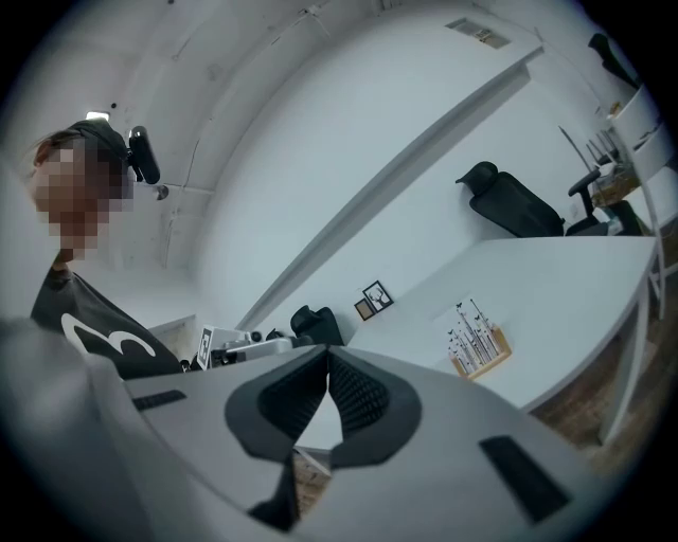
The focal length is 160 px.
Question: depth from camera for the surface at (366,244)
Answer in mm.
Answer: The camera is 1135 millimeters from the surface at (366,244).

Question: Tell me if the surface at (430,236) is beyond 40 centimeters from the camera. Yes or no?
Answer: Yes

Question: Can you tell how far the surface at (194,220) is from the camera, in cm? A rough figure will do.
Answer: It's about 181 centimeters away.

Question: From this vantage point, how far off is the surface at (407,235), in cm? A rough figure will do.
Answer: Somewhere near 101 centimeters.

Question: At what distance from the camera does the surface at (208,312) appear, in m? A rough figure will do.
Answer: The depth is 2.19 meters.

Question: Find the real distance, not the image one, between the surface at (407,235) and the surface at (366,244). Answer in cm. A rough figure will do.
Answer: ~29 centimeters

